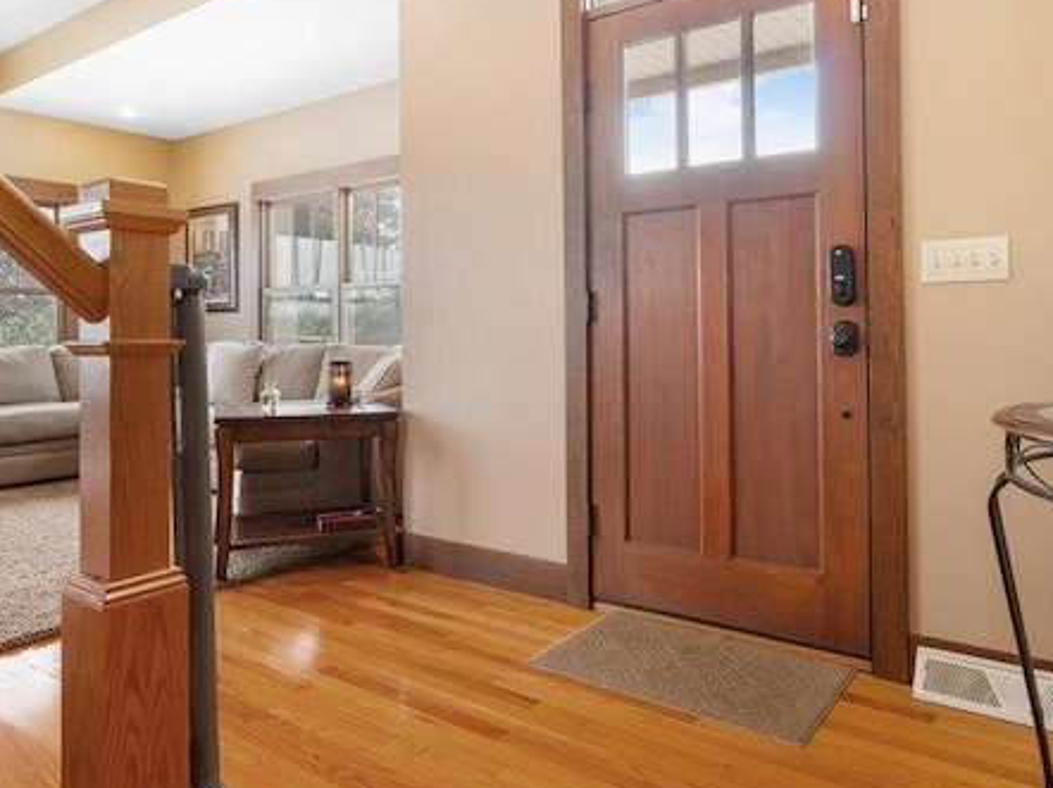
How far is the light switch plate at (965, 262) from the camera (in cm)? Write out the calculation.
Endpoints: (919, 263), (1010, 257)
Real span ≈ 23.3 cm
Span in pixels = √((1010 − 919)² + (263 − 257)²) = 91 px
Focal length ≈ 780 px
Distance = focal length × real span ÷ span in pixels = 780 × 23.3 ÷ 91 = 199.7 cm
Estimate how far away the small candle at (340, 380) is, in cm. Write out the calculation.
Endpoints: (340, 358), (340, 408)
Real span ≈ 20.9 cm
Span in pixels = 408 − 358 = 50 px
Distance = focal length × real span ÷ span in pixels = 780 × 20.9 ÷ 50 = 326.0 cm
